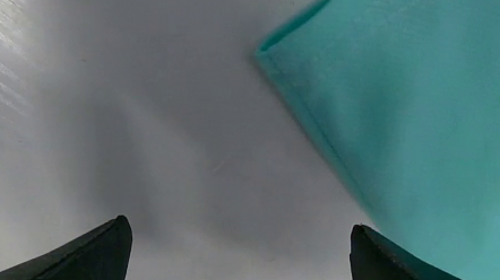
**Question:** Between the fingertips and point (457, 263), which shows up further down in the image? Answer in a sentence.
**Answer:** Point (457, 263) is further down in the image.

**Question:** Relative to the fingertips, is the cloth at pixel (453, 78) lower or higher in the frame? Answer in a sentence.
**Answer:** The cloth at pixel (453, 78) is higher in the frame.

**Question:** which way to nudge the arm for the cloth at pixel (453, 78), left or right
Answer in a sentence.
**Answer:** Compared with the jaws, the cloth at pixel (453, 78) is off to the right.

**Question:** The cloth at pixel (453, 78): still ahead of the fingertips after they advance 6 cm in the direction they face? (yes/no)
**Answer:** no

